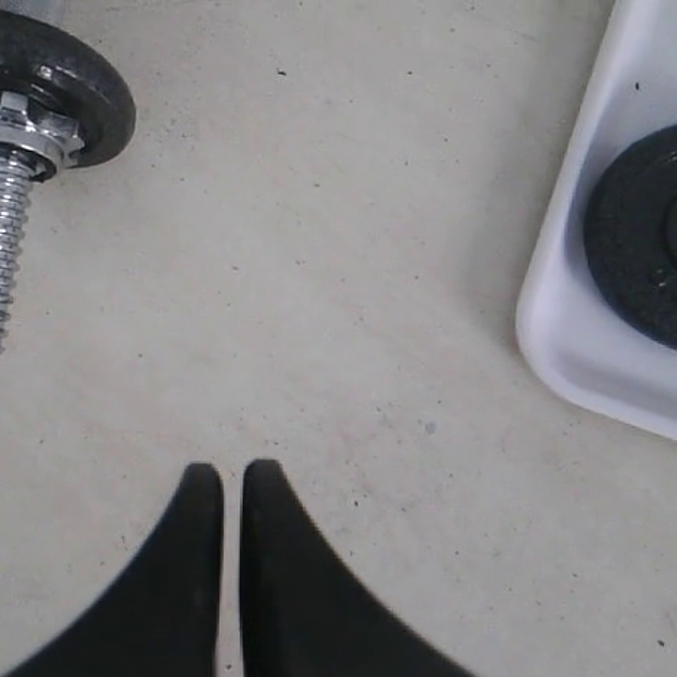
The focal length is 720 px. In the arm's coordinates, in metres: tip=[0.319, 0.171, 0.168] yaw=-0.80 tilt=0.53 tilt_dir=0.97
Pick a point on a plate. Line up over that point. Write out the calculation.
Plate: at (658, 236)
Spot straight below the gripper: (275, 468)
Error right in the image ≈ 0.146 m
Error up in the image ≈ 0.093 m
Image right, in the arm's axes = (cos(yaw), sin(yaw)) = (cos(-0.80), sin(-0.80)) = (0.697, -0.717)
Image up, in the arm's axes = (-sin(yaw), cos(yaw)) = (0.717, 0.697)
Move = error right · image right + error up · image up = 0.146 · (0.697, -0.717) + 0.093 · (0.717, 0.697) = (0.168, -0.040) m
New position = tip + move = (0.319, 0.171) + (0.168, -0.040) = (0.487, 0.131) m
Length of the move = √(0.168² + (-0.040)²) = 0.173 m
Lined up before moving (within 0.02 m)? 0.173 ≥ 0.02, so no
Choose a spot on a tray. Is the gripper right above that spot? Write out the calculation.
Tray: at (568, 337)
Spot straight below the gripper: (275, 468)
Error right in the image ≈ 0.115 m
Error up in the image ≈ 0.055 m
Image right, in the arm's axes = (cos(yaw), sin(yaw)) = (cos(-0.80), sin(-0.80)) = (0.697, -0.717)
Image up, in the arm's axes = (-sin(yaw), cos(yaw)) = (0.717, 0.697)
Move = error right · image right + error up · image up = 0.115 · (0.697, -0.717) + 0.055 · (0.717, 0.697) = (0.120, -0.044) m
New position = tip + move = (0.319, 0.171) + (0.120, -0.044) = (0.439, 0.127) m
Length of the move = √(0.120² + (-0.044)²) = 0.128 m
Lined up (within 0.02 m)? 0.128 ≥ 0.02, so no
